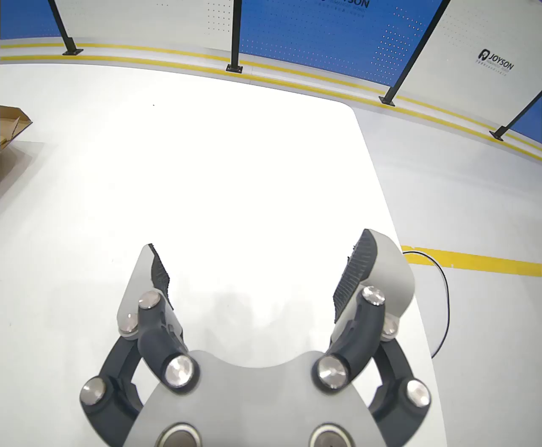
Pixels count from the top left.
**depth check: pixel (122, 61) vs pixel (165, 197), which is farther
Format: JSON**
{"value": "pixel (122, 61)"}

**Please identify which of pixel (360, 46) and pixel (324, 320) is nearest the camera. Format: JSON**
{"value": "pixel (324, 320)"}

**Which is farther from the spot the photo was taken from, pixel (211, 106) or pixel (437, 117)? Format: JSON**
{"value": "pixel (437, 117)"}

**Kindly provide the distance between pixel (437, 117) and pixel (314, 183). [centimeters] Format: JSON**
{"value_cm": 239.9}

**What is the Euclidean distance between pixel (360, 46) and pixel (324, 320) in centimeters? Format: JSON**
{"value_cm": 216.1}

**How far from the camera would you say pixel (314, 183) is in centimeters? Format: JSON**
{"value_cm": 28.9}

